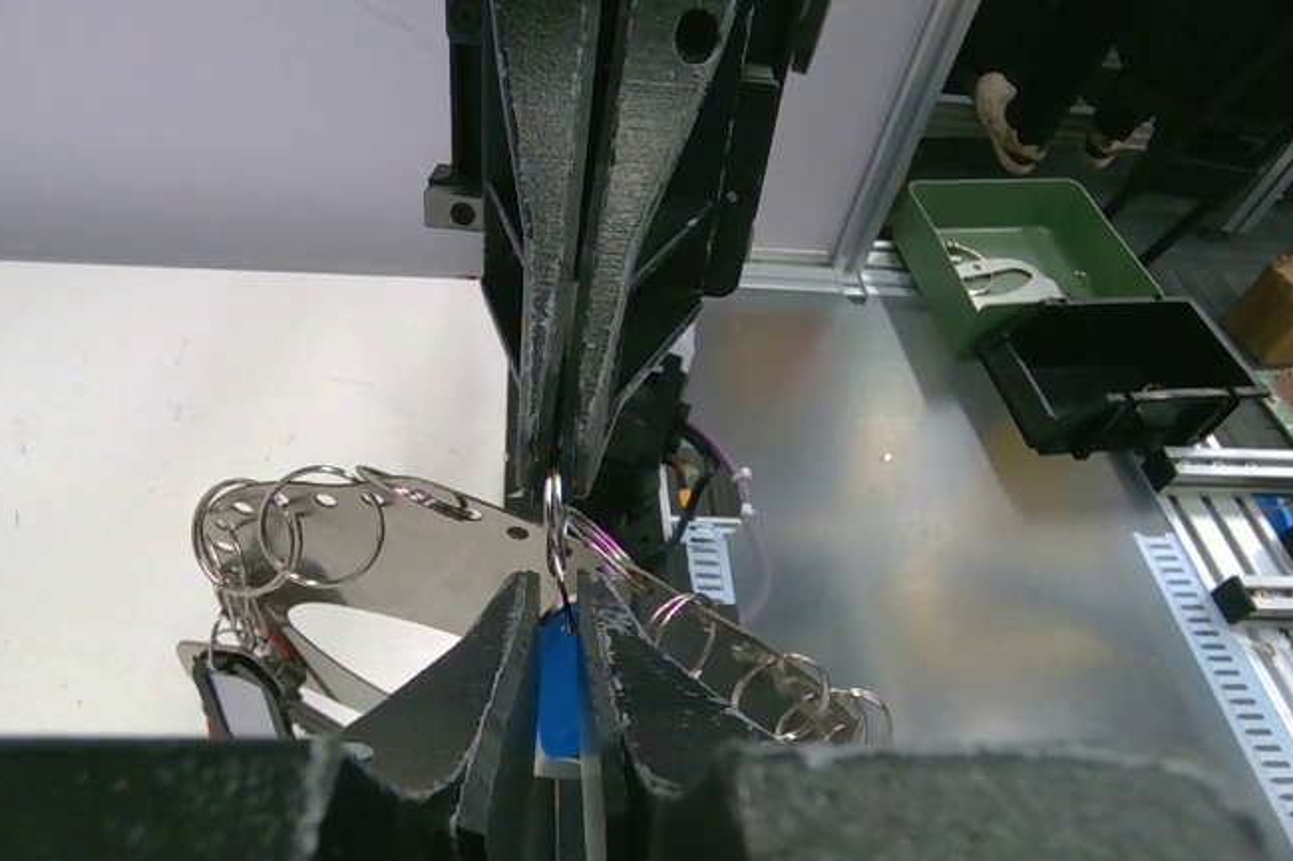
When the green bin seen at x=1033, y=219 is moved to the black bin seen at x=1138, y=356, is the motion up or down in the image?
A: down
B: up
A
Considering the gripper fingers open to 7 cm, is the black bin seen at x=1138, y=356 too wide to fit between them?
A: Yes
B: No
A
